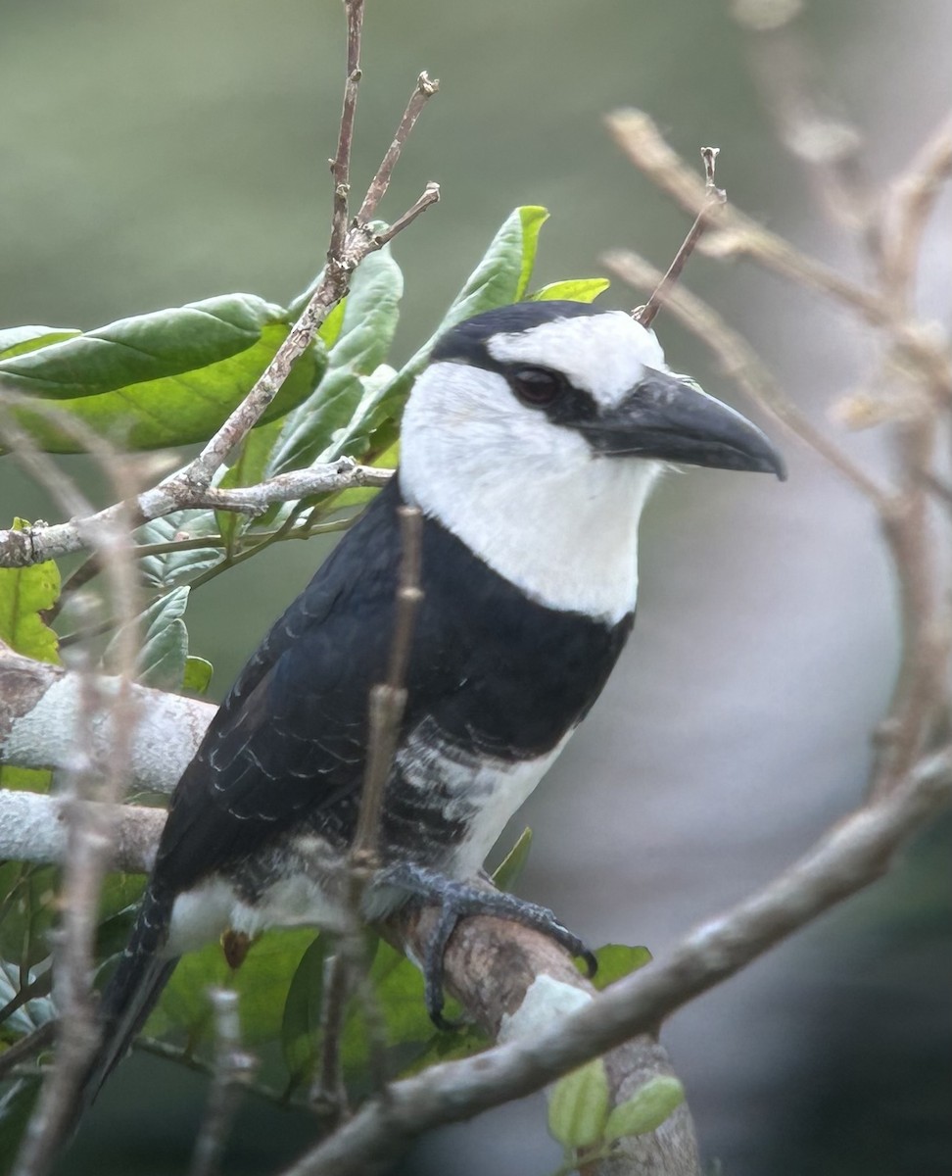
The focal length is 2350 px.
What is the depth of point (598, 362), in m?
0.504
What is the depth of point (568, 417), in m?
0.510
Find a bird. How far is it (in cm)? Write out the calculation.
Location: (477, 647)
Edge pixels: (89, 1100), (653, 335)
Apparent size = √((653 − 89)² + (1100 − 335)²) = 950 px
Physical size ≈ 21.0 cm
Depth = focal length × physical size / apparent size = 2350 × 21.0 / 950 = 51.9 cm
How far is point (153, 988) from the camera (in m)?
0.543
